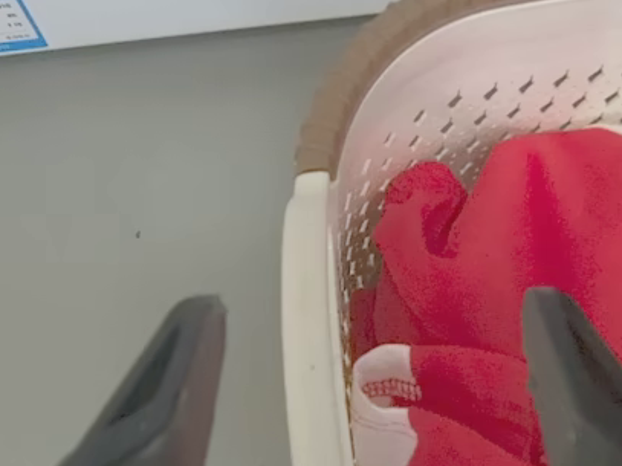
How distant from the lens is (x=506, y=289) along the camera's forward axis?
20.6cm

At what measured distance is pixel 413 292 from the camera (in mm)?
210

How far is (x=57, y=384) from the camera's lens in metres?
0.286

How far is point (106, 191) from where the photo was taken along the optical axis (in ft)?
1.004

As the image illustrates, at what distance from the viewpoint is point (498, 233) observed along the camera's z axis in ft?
0.707

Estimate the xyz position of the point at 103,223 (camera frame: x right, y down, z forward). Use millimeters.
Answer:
(-82, -4, 303)

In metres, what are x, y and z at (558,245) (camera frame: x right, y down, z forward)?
(0.075, 0.004, 0.218)

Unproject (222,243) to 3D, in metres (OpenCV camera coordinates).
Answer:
(-0.035, 0.004, 0.298)

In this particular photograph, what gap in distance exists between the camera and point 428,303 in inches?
8.16

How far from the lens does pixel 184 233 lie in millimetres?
300

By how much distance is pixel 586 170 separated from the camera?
8.92 inches

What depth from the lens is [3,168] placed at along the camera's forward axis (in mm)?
310
